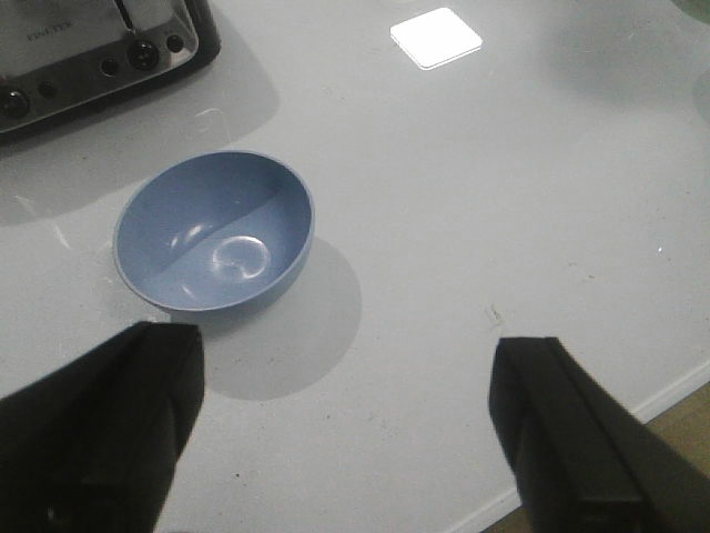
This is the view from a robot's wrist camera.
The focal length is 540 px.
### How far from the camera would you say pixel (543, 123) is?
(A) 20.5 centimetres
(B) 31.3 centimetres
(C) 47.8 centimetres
(C)

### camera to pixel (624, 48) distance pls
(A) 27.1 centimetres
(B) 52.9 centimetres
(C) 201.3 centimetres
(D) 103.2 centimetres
(B)

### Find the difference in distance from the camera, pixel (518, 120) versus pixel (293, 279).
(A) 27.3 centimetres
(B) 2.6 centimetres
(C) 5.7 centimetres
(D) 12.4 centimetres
(D)

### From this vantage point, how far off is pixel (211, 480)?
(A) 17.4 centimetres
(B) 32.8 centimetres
(B)

